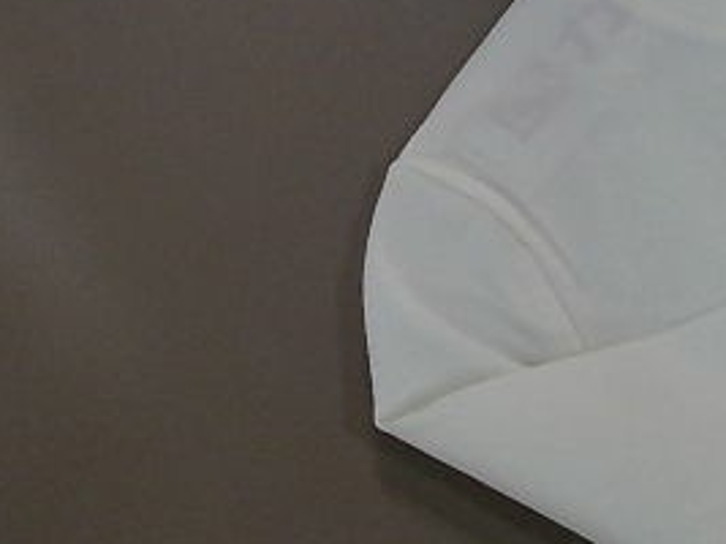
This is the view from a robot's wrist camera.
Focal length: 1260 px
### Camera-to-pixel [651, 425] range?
41.5cm

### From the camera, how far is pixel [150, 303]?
45.3cm

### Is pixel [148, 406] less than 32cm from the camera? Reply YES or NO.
NO

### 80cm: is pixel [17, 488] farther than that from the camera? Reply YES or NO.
NO

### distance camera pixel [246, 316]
44.8cm

